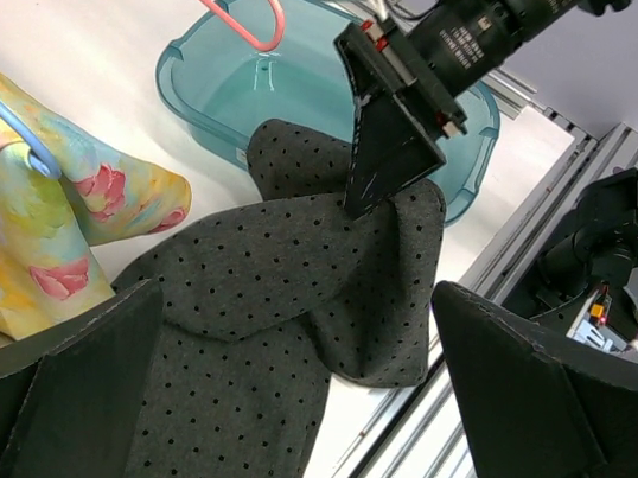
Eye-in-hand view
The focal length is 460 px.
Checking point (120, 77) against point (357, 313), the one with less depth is point (357, 313).
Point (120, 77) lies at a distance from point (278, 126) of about 28.1 cm.
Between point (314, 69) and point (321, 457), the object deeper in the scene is point (314, 69).
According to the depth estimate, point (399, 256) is 35.5 cm from the camera.
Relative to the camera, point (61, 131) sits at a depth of 19.0 cm.
